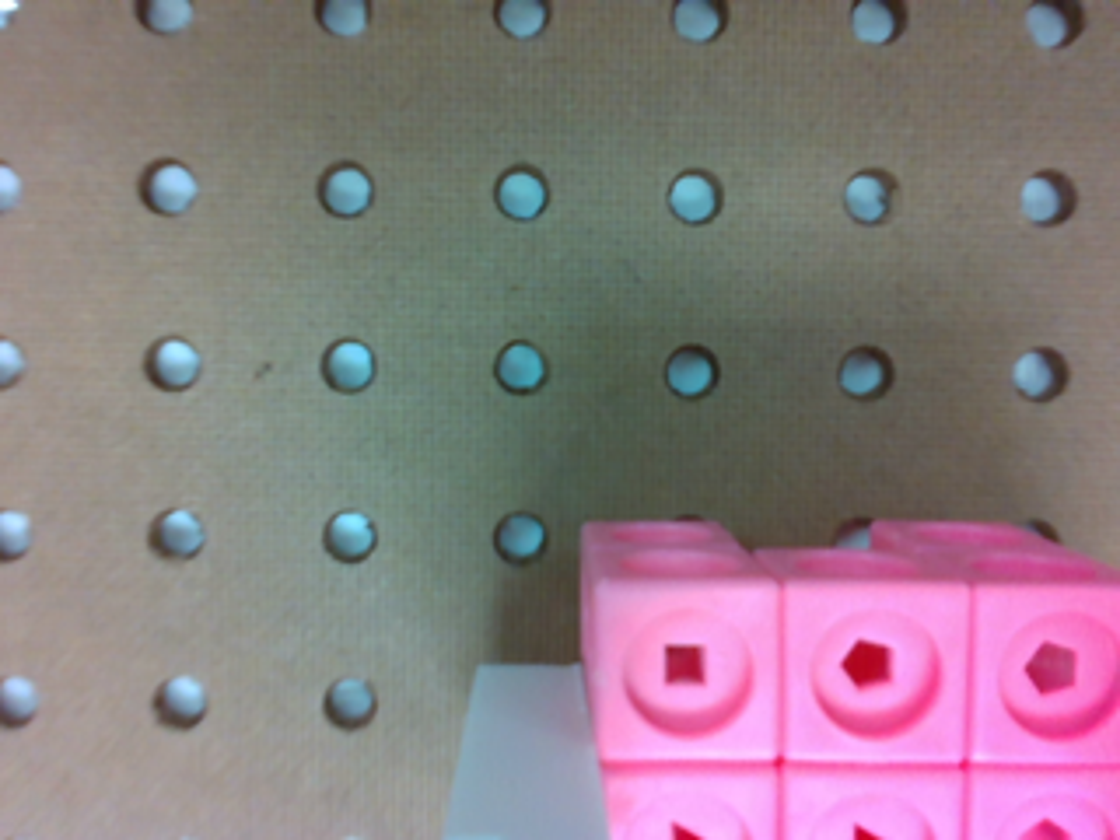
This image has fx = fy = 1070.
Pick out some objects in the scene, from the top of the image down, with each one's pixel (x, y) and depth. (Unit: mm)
white plastic block: [348, 190]; 157 mm
white plastic block: [173, 190]; 156 mm
white plastic block: [523, 194]; 157 mm
white plastic block: [694, 197]; 157 mm
white plastic block: [12, 362]; 157 mm

